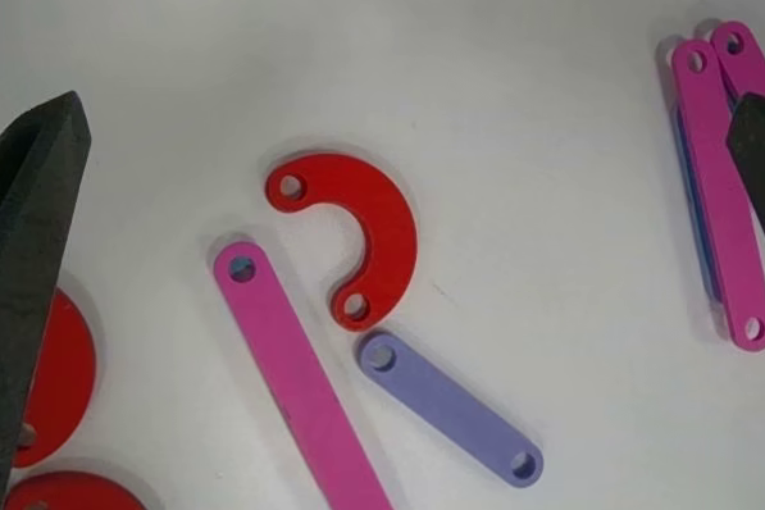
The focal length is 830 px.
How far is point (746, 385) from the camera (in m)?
0.347
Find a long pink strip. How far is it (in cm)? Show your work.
Pixel: (697, 73)
Edges: (691, 41), (754, 350)
Size in pixels = √((754 − 691)² + (350 − 41)²) = 315 px
True size ≈ 12.9 cm
Distance = focal length × true size / size in pixels = 830 × 12.9 / 315 = 34.0 cm
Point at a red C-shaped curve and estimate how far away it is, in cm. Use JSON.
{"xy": [315, 178], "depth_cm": 30.9}
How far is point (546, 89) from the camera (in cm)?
33.5
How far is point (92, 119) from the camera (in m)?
0.294
